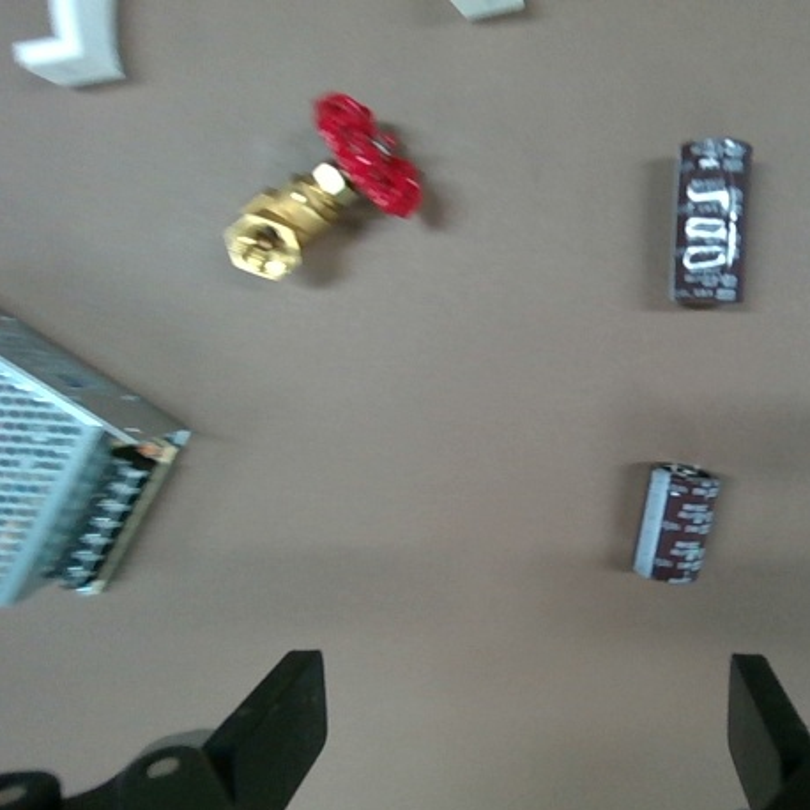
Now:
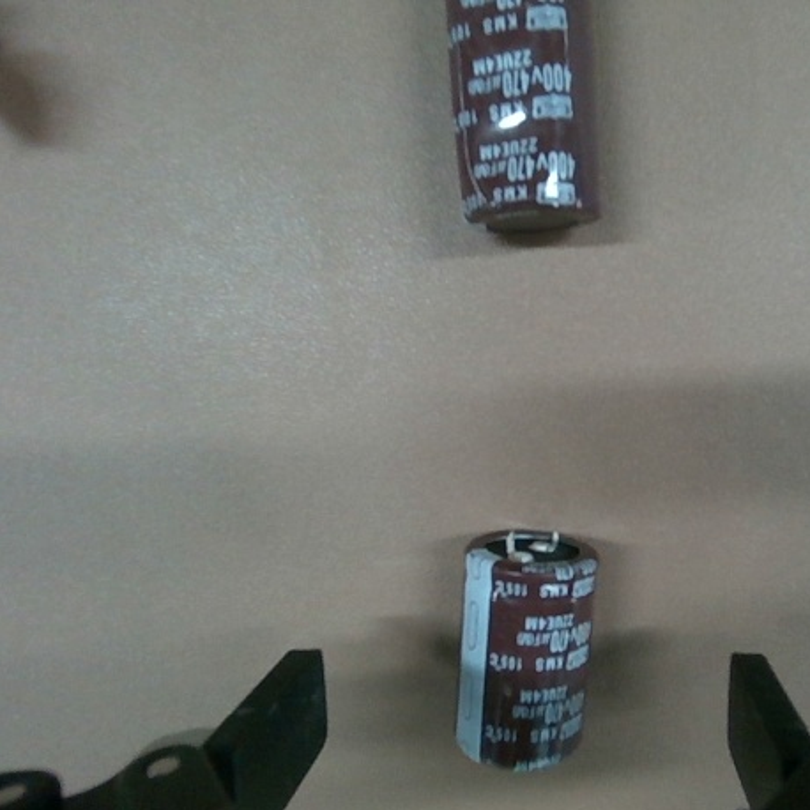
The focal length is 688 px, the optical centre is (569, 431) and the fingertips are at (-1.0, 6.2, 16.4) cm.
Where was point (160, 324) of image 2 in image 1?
[487, 335]
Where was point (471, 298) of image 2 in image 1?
[663, 335]
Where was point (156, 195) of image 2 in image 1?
[497, 263]
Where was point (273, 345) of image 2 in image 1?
[548, 350]
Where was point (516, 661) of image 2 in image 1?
[676, 525]
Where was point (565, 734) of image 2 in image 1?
[694, 568]
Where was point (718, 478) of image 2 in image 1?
[797, 458]
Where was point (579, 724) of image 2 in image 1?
[702, 564]
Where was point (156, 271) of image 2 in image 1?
[489, 305]
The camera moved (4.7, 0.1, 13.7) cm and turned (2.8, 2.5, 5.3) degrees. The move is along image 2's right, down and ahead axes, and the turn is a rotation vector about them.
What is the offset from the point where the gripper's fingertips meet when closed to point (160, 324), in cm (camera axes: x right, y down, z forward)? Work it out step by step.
Same point in image 1: (487, 335)
Lens distortion: small
With the camera's turn undone = (487, 335) rotated by (-2.8, -2.5, -5.3) degrees = (450, 378)
Parallax in x = 450 - 160 = 290 px
Pixels from centre = 450 - 569 = -119 px
Depth = (focal length * move right - pixels from centre * move ahead) / parallax = (688 * 4.7 - (-119) * 13.7) / 290 = (3233.6 - (-1630.3)) / 290 = 4863.9 / 290 = 16.8 cm
Right of the camera = (x - centre x) * depth / focal length = (160 - 569) * 16.8 / 688 = -10.0 cm
Down from the camera = (y - centre y) * depth / focal length = (324 - 431) * 16.8 / 688 = -2.6 cm
Offset = (right, down, depth) - fingertips = (-10.0, -2.6, 16.8) - (-1.0, 6.2, 16.4) = (-9.0, -8.8, 0.4) cm
Between the fingers? no
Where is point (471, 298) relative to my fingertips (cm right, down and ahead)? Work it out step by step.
Same point in image 1: (663, 335)
Lens distortion: small
With the camera's turn undone = (663, 335) rotated by (-2.8, -2.5, -5.3) degrees = (625, 363)
Parallax in x = 625 - 471 = 154 px
Pixels from centre = 625 - 569 = 56 px
Depth = (focal length * move right - pixels from centre * move ahead) / parallax = (688 * 4.7 - 56 * 13.7) / 154 = (3233.6 - 767.2) / 154 = 2466.4 / 154 = 16.0 cm
Right of the camera = (x - centre x) * depth / focal length = (471 - 569) * 16.0 / 688 = -2.3 cm
Down from the camera = (y - centre y) * depth / focal length = (298 - 431) * 16.0 / 688 = -3.1 cm
Offset = (right, down, depth) - fingertips = (-2.3, -3.1, 16.0) - (-1.0, 6.2, 16.4) = (-1.3, -9.3, -0.4) cm
Between the fingers? no
